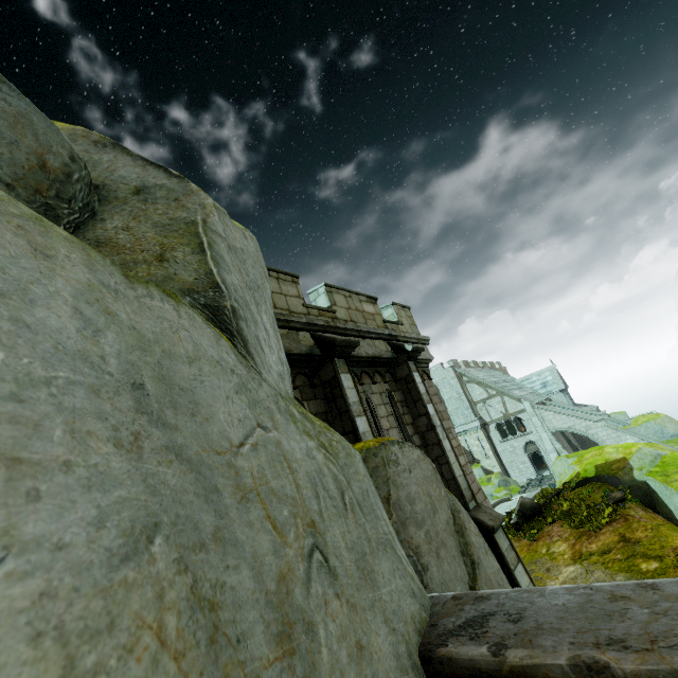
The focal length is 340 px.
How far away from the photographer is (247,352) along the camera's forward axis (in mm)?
2291

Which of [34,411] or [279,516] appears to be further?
[279,516]

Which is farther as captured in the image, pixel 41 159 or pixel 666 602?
pixel 41 159

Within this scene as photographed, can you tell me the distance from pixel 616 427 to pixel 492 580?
33343 mm

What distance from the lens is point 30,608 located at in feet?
2.11

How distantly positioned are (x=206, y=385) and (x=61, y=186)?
2.00 metres

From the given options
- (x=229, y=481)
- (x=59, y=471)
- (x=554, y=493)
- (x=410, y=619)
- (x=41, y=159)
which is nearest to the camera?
(x=59, y=471)

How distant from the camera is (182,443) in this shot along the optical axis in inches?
50.5

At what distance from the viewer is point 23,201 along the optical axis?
7.04ft

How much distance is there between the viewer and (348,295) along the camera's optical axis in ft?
30.2

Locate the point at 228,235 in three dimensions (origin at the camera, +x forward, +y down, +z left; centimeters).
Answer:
(337, -103, 110)

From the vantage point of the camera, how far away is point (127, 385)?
1.20 metres

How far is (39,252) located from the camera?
1168mm

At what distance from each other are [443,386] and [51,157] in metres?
40.1

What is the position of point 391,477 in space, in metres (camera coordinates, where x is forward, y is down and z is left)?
(4.51, 1.84, -0.70)

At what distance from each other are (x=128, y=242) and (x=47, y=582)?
2.40 metres

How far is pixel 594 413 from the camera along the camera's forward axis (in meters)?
34.4

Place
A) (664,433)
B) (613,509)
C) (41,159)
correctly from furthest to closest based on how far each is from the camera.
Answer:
1. (664,433)
2. (613,509)
3. (41,159)

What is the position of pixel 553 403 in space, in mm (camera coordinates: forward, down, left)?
(36750, 6948, -23256)

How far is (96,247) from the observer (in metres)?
2.39

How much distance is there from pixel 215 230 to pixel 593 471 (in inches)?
760

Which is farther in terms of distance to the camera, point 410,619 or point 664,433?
point 664,433

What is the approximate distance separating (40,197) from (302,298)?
5.52m
